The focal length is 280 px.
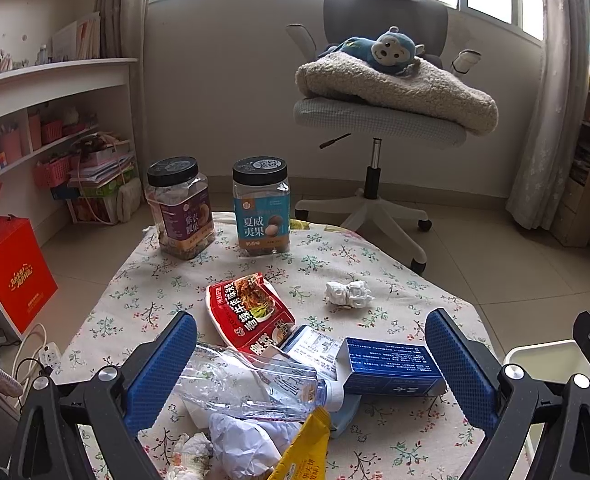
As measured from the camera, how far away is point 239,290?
35.3 centimetres

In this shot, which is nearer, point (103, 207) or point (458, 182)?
point (103, 207)

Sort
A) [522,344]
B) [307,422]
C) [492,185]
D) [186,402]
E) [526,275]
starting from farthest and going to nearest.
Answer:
[492,185]
[526,275]
[522,344]
[186,402]
[307,422]

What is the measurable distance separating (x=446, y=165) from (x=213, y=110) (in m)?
1.201

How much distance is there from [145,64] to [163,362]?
4.882ft

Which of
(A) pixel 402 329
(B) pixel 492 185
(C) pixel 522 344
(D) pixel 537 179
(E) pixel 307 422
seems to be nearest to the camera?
(E) pixel 307 422

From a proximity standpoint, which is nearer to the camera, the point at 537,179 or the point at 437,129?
the point at 437,129

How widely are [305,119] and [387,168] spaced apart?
0.780 metres

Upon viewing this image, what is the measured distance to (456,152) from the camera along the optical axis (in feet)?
4.004

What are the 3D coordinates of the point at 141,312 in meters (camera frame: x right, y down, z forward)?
(-0.236, 0.110, 0.375)

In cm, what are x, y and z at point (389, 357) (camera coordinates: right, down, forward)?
(9.3, 11.9, 25.3)

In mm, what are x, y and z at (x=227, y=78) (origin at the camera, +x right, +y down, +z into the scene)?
(-318, -737, 1108)

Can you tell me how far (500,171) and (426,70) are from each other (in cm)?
103.9

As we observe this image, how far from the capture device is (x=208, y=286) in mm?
395

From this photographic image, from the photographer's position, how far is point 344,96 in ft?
2.128

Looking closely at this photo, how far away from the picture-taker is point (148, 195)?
0.442 meters

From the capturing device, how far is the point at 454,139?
0.601 meters

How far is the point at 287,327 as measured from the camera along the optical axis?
13.39 inches

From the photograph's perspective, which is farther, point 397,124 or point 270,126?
point 270,126

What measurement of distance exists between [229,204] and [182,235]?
2.805ft

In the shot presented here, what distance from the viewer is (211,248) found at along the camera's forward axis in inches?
20.22

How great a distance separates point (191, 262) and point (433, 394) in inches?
17.01

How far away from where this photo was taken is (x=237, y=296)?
34.8 centimetres
